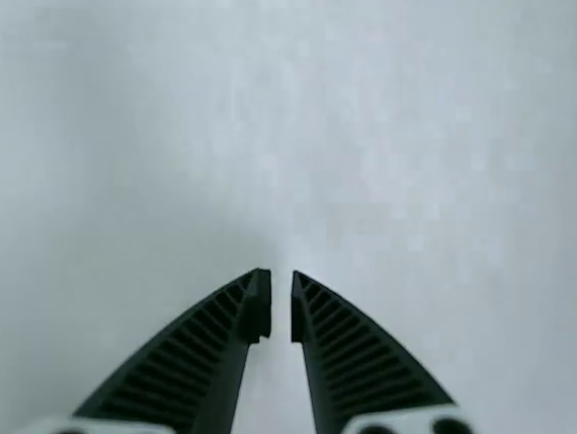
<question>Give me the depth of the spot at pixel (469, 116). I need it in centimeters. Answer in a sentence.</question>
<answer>The camera sees the spot at pixel (469, 116) at a depth of 14.5 cm.</answer>
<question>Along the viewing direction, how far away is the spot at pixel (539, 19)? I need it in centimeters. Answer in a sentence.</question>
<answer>Judging by eye, the spot at pixel (539, 19) is 14.3 cm from the camera.</answer>
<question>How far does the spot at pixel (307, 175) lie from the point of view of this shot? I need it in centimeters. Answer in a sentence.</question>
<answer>Seen from the camera, the spot at pixel (307, 175) lies at a depth of 15.5 cm.</answer>
